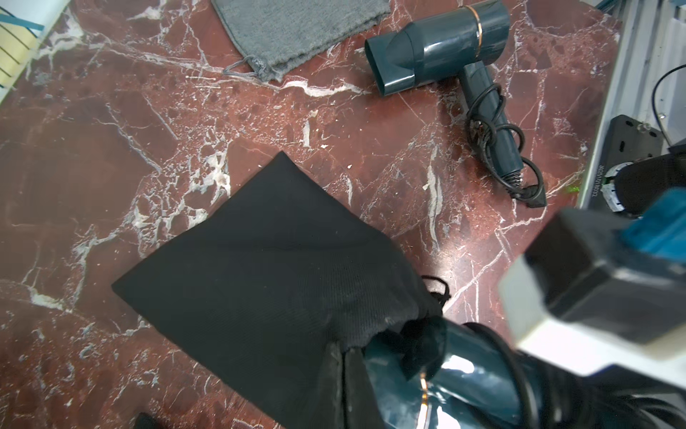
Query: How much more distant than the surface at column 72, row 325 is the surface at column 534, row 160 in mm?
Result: My estimate is 65 mm.
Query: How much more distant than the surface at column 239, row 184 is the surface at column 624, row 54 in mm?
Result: My estimate is 64 mm.
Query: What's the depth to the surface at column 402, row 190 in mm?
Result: Maybe 306 mm.
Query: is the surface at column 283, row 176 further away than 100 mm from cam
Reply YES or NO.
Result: YES
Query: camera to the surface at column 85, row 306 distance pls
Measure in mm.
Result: Somewhere near 263 mm.
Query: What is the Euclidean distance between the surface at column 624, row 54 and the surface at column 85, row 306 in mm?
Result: It's about 770 mm.
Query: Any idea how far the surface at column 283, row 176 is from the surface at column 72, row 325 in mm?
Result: About 272 mm.
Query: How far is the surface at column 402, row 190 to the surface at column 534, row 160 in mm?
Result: Approximately 189 mm.
